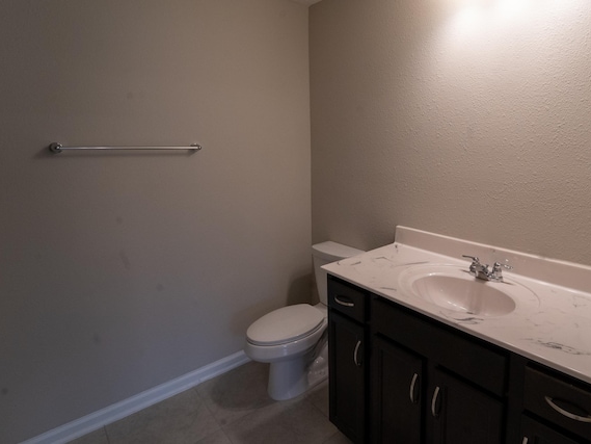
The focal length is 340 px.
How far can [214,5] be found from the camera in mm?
1822

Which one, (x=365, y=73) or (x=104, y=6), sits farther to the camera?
(x=365, y=73)

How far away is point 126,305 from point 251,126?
123 centimetres

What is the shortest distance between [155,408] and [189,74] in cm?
184

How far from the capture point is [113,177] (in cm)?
165

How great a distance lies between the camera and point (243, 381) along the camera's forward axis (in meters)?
2.09

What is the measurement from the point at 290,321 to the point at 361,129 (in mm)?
1162

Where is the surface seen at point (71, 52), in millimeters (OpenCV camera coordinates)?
(-984, -742, 1473)

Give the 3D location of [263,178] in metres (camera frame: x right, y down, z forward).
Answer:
(-0.21, -0.28, 2.18)

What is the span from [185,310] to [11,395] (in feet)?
2.73

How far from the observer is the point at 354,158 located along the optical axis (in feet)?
6.68

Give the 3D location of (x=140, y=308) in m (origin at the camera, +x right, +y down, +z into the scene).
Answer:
(-0.84, 0.47, 1.82)

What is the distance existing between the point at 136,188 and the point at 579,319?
1872 millimetres

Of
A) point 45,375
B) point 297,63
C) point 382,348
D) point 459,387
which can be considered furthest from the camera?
point 297,63

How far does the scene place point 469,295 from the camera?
1406mm

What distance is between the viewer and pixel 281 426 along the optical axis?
5.73ft

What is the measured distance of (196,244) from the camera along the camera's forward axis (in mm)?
1963

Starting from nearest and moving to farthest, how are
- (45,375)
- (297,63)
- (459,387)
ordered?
(459,387), (45,375), (297,63)

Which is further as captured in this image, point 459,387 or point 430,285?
point 430,285

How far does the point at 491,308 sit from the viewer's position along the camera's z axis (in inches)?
52.4

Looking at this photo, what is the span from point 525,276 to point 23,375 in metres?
2.23

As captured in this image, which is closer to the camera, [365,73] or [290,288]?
[365,73]

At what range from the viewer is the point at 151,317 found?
1.86 m
